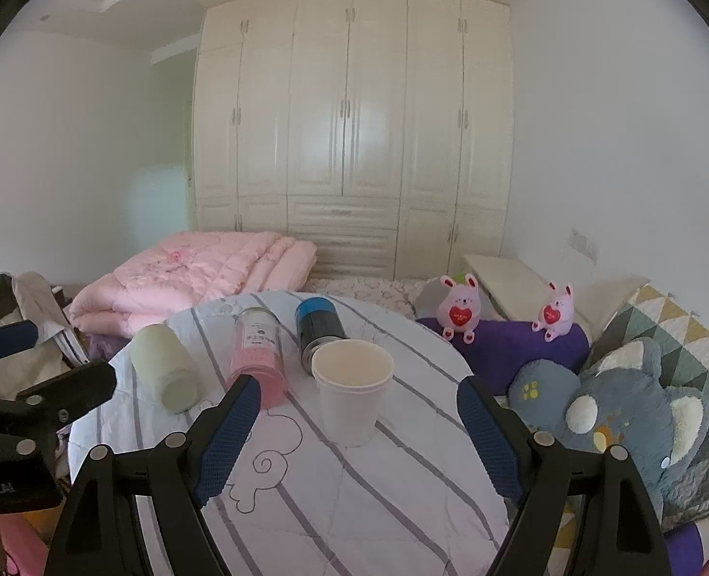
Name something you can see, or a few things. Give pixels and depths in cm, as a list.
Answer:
- round table (344, 516): 20.0 cm
- wardrobe (354, 130): 186.9 cm
- white paper cup (351, 389): 23.8 cm

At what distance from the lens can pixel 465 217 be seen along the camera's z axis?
2037 millimetres

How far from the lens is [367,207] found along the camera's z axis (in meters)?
2.072

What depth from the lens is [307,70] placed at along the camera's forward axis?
1.698 m

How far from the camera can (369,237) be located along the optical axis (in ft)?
7.051

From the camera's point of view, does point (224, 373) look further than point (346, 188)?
No

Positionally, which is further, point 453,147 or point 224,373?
point 453,147

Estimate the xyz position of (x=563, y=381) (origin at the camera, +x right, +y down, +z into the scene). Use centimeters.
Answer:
(54.5, 23.7, 60.8)

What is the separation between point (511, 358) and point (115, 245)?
310.1 cm

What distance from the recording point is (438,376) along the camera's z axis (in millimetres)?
382

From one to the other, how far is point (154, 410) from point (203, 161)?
2257 mm

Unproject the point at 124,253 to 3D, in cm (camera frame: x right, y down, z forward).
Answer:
(-224.5, -36.4, 226.7)

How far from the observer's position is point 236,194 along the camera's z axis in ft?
6.818

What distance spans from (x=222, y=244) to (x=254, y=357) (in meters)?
1.338

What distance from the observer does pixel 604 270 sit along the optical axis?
0.928 meters

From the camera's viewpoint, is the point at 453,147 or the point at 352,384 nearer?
the point at 352,384

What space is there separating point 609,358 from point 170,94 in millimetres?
4117

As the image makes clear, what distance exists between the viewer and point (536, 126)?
1430 mm
